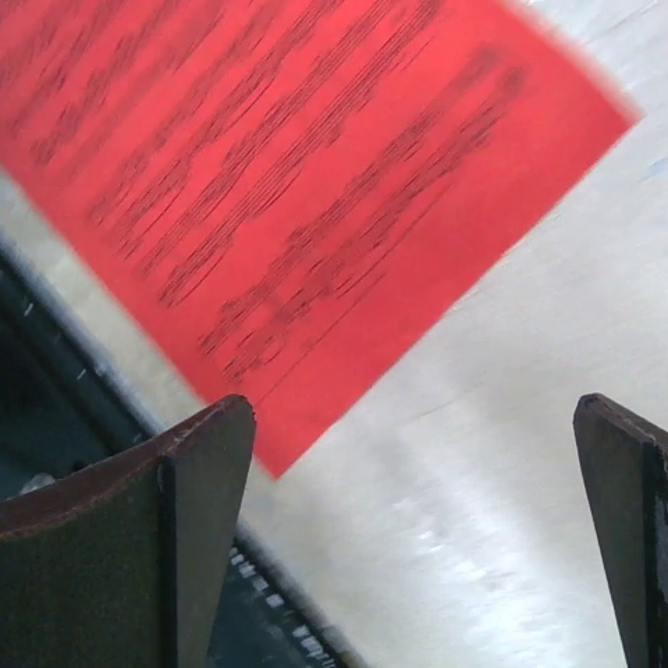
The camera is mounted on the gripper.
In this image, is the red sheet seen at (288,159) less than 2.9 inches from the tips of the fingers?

No.

